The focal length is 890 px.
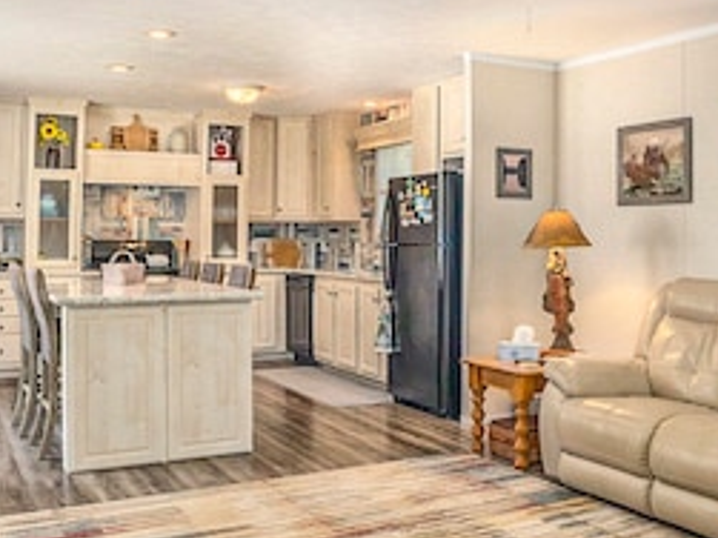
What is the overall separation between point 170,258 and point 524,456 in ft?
16.3

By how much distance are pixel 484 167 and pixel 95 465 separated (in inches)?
119

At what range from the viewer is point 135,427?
505 cm

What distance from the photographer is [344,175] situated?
9.08 metres

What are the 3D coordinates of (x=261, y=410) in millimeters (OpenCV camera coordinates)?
(-676, 1012, 6566)

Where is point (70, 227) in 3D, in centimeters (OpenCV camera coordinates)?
(-255, -38, 827)

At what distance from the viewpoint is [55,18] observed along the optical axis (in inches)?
201

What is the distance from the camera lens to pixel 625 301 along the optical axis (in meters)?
5.63

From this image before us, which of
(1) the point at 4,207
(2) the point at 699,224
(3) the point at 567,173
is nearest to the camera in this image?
(2) the point at 699,224

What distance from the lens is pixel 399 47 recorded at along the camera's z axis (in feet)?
18.4

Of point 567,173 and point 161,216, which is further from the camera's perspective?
point 161,216

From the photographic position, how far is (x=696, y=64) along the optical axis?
5033 mm

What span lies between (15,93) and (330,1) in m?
4.39

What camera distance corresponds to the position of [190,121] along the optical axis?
29.4ft

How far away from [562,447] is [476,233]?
200cm

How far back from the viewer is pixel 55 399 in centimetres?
528

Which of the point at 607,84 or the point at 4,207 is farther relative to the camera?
the point at 4,207

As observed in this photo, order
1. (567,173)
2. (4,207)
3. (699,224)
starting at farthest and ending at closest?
(4,207) → (567,173) → (699,224)

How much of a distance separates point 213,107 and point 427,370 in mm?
3690

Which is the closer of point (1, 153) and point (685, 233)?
point (685, 233)

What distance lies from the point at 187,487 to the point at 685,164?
10.8 ft

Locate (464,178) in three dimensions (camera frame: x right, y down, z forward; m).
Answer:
(0.73, -0.61, 5.97)

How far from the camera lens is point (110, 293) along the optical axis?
513 cm
